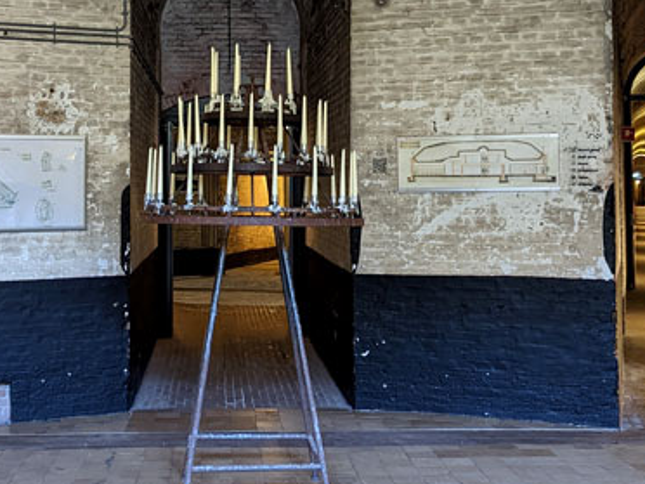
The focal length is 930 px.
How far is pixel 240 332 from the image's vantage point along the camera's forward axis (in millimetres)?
11898

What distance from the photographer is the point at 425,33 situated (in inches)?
303

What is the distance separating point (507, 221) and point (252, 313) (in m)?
6.50

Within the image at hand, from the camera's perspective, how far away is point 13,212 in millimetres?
7240

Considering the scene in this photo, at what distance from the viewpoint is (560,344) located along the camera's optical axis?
7713mm

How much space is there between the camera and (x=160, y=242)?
38.0ft

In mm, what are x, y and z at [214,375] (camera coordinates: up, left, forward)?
(-1303, 1087, 9337)

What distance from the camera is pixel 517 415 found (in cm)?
781

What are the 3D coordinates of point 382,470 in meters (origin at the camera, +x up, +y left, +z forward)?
(-1.49, -0.38, 6.39)

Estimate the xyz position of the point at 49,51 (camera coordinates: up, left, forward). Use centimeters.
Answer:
(155, 224, 731)

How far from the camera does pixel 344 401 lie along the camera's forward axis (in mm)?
8313

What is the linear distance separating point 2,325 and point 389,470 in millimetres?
3217

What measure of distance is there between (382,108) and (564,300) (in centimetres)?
212

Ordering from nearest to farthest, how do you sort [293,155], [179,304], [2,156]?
[293,155], [2,156], [179,304]

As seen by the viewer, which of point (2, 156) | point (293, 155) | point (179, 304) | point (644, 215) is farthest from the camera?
point (644, 215)

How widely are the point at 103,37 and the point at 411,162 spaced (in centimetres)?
278

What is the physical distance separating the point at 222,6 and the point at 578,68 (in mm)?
6021

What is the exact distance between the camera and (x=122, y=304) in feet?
25.4

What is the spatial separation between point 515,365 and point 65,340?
3650 millimetres

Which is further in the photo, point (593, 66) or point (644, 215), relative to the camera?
point (644, 215)

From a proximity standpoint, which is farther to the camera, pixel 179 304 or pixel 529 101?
pixel 179 304

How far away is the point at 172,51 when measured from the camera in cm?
1224

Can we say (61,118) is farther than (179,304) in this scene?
No
